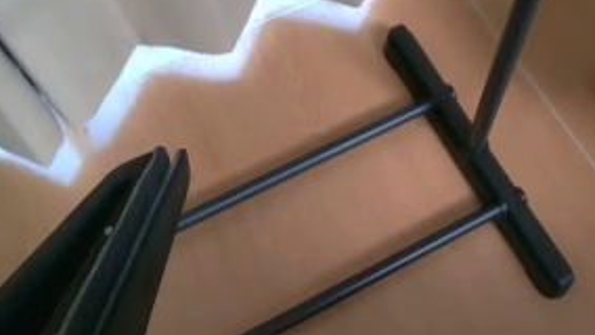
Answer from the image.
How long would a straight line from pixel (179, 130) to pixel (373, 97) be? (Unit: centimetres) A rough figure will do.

25 centimetres.

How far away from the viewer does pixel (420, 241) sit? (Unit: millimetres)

801 millimetres.

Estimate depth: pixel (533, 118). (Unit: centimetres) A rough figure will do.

88 centimetres.

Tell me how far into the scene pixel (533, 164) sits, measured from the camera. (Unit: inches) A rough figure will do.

33 inches.

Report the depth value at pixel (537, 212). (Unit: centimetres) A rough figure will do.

82 centimetres.

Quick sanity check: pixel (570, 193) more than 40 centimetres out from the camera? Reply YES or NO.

YES.

